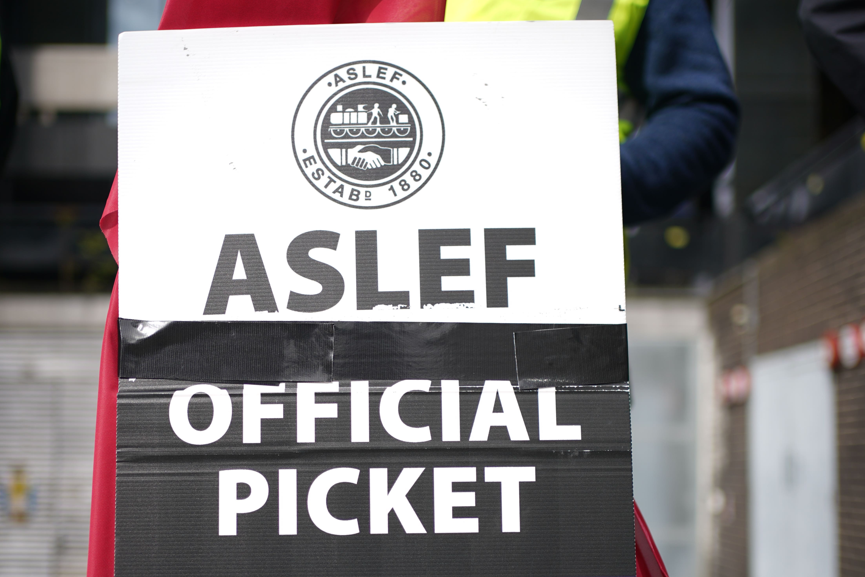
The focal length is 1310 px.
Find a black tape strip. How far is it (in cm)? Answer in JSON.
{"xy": [371, 351], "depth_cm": 110.0}
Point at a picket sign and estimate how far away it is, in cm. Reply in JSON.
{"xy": [371, 386], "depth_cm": 109.9}
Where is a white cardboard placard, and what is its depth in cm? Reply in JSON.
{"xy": [236, 245], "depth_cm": 110.6}
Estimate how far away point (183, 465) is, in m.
1.09
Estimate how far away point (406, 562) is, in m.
1.08
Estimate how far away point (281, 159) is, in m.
1.11
